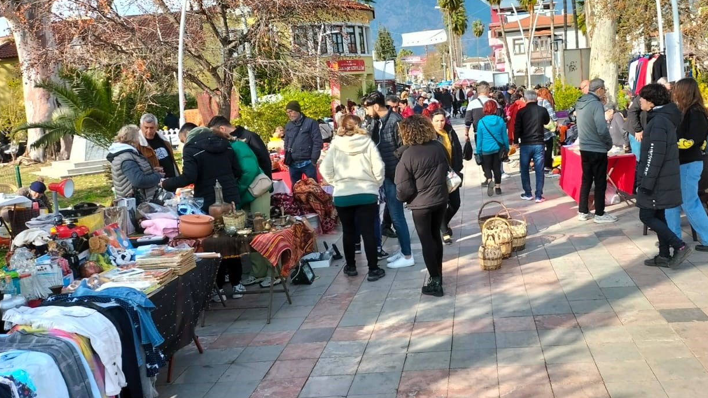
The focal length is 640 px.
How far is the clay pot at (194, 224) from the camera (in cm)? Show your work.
Endpoints: (178, 226), (214, 226)
Actual size ≈ 32.4 cm
Size in pixels = 214 − 178 = 36 px
Distance = focal length × actual size ÷ size in pixels = 640 × 32.4 ÷ 36 = 576.0 cm
